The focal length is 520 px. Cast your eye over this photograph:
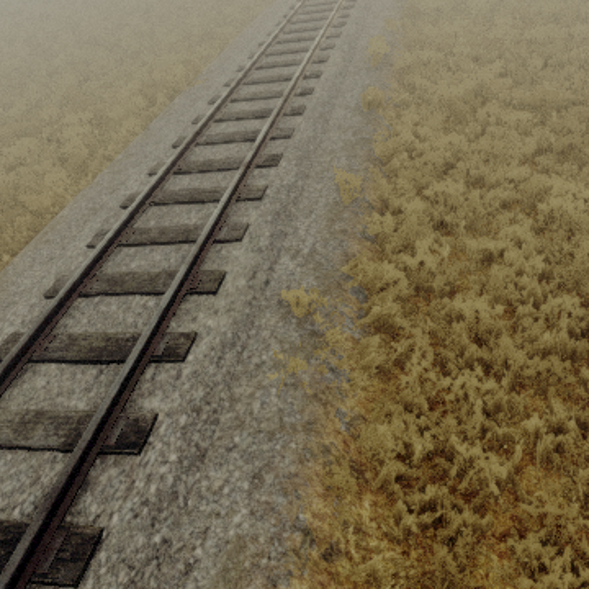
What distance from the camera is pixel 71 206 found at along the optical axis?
9892mm

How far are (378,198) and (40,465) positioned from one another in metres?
5.72

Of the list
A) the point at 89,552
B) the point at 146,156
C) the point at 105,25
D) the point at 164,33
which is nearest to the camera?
the point at 89,552

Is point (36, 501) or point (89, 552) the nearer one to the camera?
point (89, 552)

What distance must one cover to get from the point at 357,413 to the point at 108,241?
14.9 ft

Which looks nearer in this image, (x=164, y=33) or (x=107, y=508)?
(x=107, y=508)

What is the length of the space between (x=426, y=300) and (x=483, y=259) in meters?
1.03

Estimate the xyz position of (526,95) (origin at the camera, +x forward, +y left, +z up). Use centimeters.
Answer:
(1003, -484, 416)

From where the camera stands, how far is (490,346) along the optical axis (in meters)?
5.91

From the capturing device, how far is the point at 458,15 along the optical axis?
15.4 meters

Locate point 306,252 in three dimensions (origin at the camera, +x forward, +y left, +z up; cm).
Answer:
(732, -20, 62)

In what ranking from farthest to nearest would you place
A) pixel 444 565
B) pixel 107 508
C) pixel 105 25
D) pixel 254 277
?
pixel 105 25 > pixel 254 277 > pixel 107 508 > pixel 444 565

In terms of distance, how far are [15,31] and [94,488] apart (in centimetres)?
2702

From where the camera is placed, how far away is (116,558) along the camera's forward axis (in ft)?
15.4

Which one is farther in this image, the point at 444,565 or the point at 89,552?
the point at 89,552

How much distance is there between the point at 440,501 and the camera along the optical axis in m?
4.88

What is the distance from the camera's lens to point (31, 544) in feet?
15.4

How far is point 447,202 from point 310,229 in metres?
2.19

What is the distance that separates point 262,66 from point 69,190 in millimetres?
5927

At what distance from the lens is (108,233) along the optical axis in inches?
317

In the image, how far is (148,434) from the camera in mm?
5439

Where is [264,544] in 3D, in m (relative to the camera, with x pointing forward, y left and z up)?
(4.62, 0.21, -1.98)

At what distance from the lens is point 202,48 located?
1663 cm
